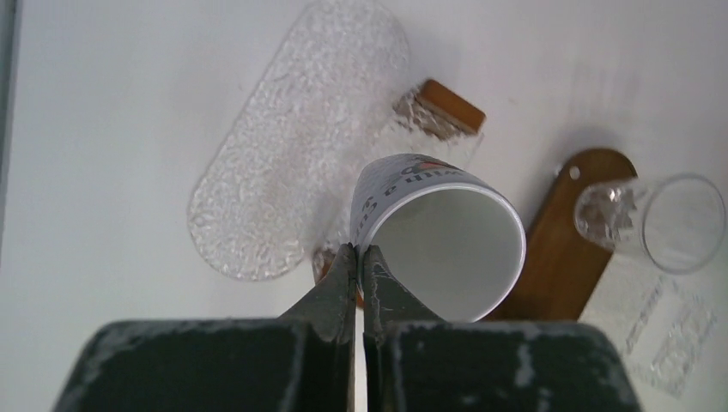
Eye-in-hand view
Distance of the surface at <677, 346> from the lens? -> Around 45.7 centimeters.
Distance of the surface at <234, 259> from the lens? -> Around 35.0 centimeters.
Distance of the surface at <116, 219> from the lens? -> Around 32.7 centimeters.
